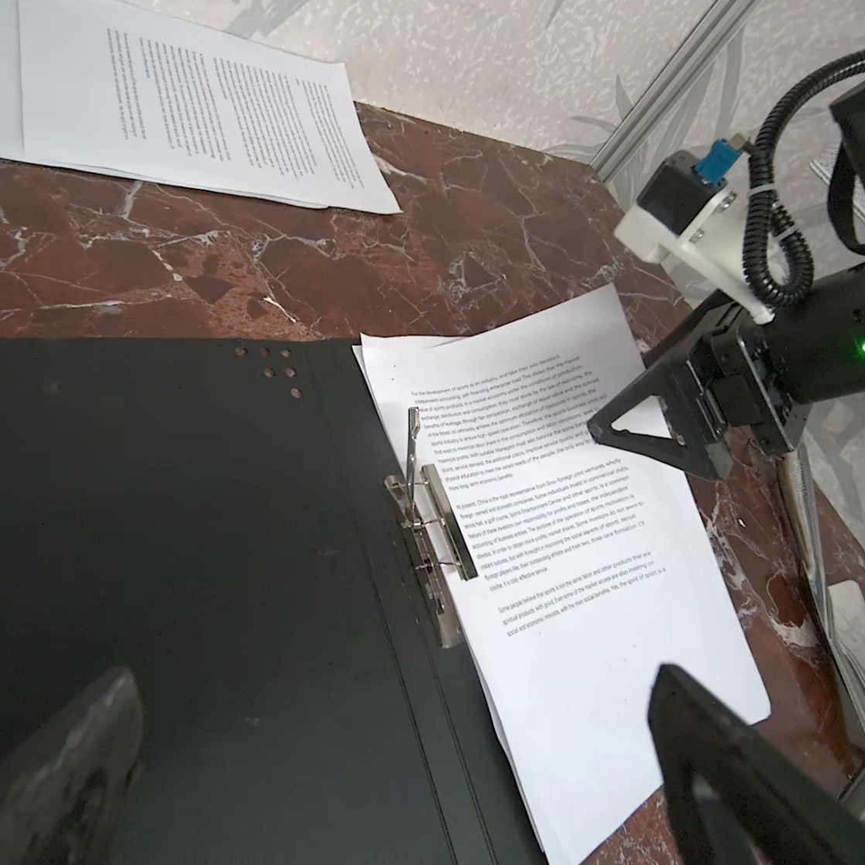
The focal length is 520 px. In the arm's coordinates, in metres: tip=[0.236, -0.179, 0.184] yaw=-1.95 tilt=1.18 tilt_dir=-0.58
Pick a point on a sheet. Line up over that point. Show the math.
Sheet: at (598, 597)
Where the gripper would land: (207, 780)
Gap right in the image: about 0.243 m
Gap up in the image: about 0.103 m
Image right, in the arm's axes = (cos(yaw), sin(yaw)) = (cos(-1.95), sin(-1.95)) = (-0.370, -0.929)
Image up, in the arm's axes = (-sin(yaw), cos(yaw)) = (0.929, -0.370)
Move = gap right * image right + gap up * image up = 0.243 * (-0.370, -0.929) + 0.103 * (0.929, -0.370) = (0.006, -0.264) m
New position = tip + move = (0.236, -0.179) + (0.006, -0.264) = (0.242, -0.443) m
Distance to move = sqrt(0.006^2 + (-0.264)^2) = 0.264 m
Already lined up (within 0.02 m)? 0.264 >= 0.02, so no
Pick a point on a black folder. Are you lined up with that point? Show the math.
Black folder: at (79, 506)
Where the gripper would land: (207, 780)
Gap right in the image: about -0.080 m
Gap up in the image: about 0.099 m
Image right, in the arm's axes = (cos(yaw), sin(yaw)) = (cos(-1.95), sin(-1.95)) = (-0.370, -0.929)
Image up, in the arm's axes = (-sin(yaw), cos(yaw)) = (0.929, -0.370)
Move = gap right * image right + gap up * image up = -0.080 * (-0.370, -0.929) + 0.099 * (0.929, -0.370) = (0.122, 0.038) m
New position = tip + move = (0.236, -0.179) + (0.122, 0.038) = (0.358, -0.141) m
Distance to move = sqrt(0.122^2 + 0.038^2) = 0.128 m
Lined up (within 0.02 m)? 0.128 >= 0.02, so no
